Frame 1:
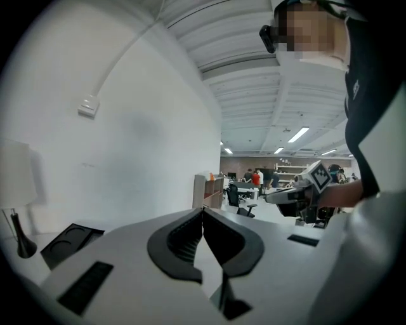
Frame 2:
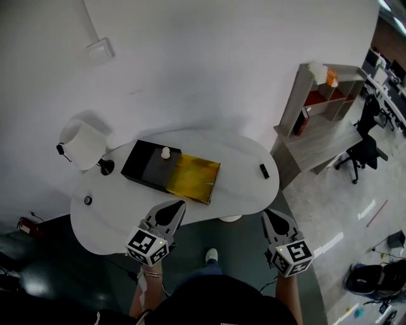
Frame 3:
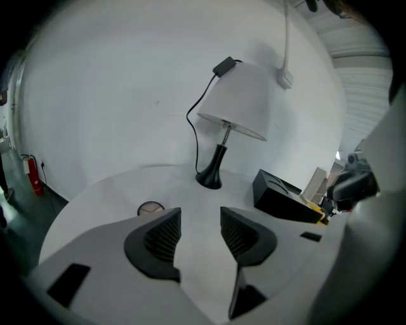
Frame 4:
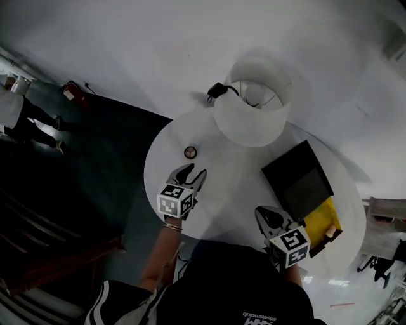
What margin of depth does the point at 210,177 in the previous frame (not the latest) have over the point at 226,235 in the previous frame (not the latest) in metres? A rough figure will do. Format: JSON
{"value_m": 0.2}
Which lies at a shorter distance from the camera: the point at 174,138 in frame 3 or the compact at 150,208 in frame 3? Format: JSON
{"value": "compact at 150,208 in frame 3"}
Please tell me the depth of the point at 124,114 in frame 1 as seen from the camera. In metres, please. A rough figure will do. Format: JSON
{"value_m": 0.4}
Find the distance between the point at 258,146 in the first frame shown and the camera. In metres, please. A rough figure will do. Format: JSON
{"value_m": 4.7}
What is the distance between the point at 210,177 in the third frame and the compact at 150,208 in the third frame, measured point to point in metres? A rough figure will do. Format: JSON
{"value_m": 0.2}
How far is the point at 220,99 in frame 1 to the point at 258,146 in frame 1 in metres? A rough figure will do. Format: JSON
{"value_m": 3.9}
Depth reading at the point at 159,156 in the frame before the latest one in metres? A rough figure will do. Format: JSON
{"value_m": 0.4}
